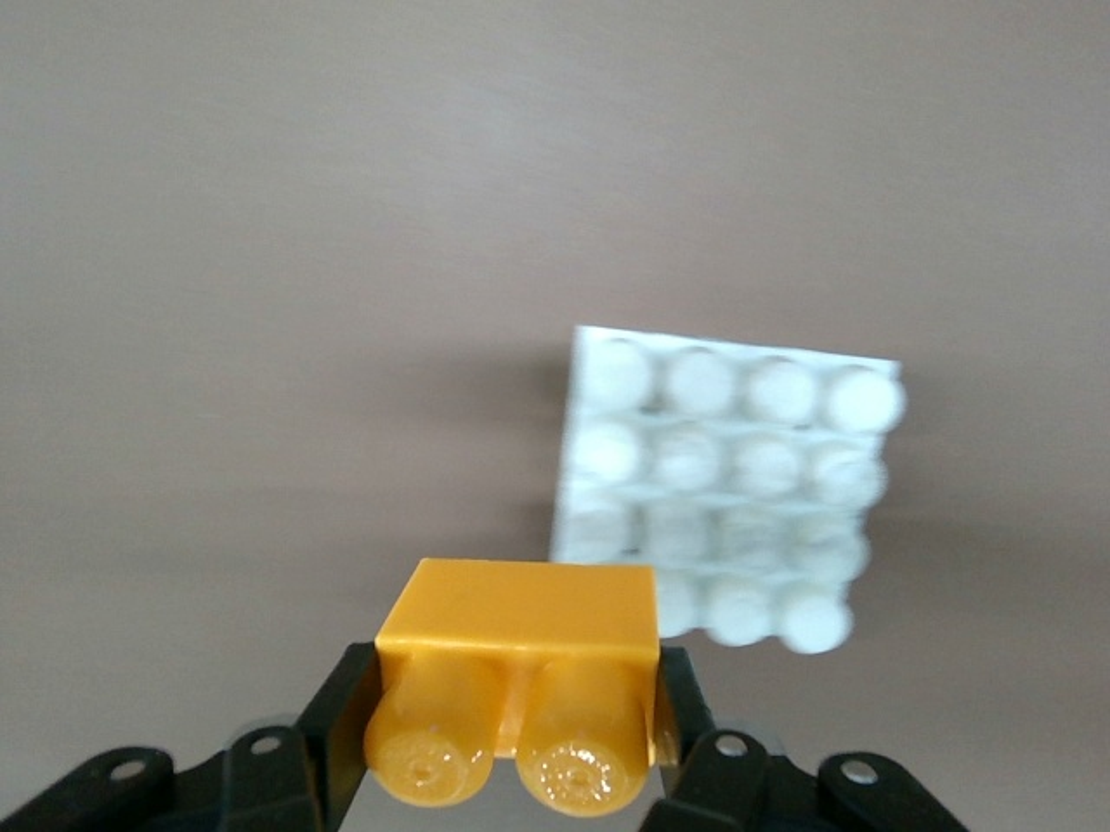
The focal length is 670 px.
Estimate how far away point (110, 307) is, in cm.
27.3
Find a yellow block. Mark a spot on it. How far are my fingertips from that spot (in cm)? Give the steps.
Where the fingertips would meet: pixel (518, 677), depth ≈ 16.4 cm
Yellow block: pixel (526, 663), depth ≈ 14.4 cm
Ahead = object depth − fingertip depth = 14.4 − 16.4 = -2.0 cm
Right of the fingertips ≈ 0.3 cm
Down from the fingertips ≈ -1.1 cm
Total distance = √(ahead² + right² + down²) = √((-2.0)² + 0.3² + (-1.1)²) = 2.3 cm
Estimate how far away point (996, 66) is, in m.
0.244
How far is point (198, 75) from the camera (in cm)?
25.1
